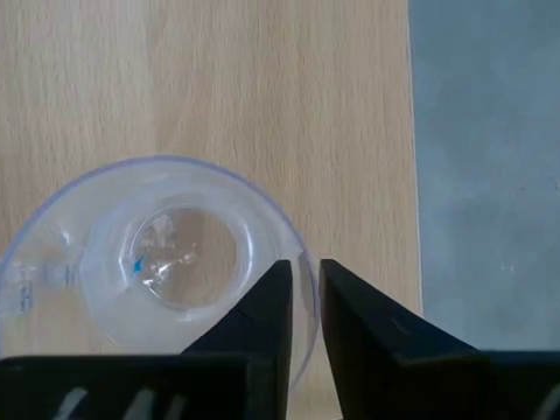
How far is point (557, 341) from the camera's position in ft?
4.237

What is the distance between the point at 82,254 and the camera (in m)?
0.161

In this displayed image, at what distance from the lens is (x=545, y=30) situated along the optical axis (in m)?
1.138

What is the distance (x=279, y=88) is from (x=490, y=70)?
1.199 m

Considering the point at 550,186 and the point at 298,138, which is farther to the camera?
the point at 550,186

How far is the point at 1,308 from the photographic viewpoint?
0.507 feet

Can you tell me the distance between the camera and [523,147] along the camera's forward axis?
1.178 metres

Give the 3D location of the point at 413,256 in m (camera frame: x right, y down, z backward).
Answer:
(0.067, 0.023, -0.190)

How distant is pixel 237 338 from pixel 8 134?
146 millimetres

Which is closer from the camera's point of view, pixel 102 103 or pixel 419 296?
pixel 102 103

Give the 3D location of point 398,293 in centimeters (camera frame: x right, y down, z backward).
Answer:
(5.9, 4.2, -19.0)

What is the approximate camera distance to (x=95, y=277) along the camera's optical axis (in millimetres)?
163

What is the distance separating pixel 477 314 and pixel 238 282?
1275mm

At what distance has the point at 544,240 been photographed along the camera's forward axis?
1234mm

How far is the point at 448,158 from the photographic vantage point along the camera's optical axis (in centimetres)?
114.6

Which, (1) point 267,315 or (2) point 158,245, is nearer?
(1) point 267,315

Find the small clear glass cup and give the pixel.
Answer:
(145, 268)

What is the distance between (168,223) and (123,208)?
0.020 m
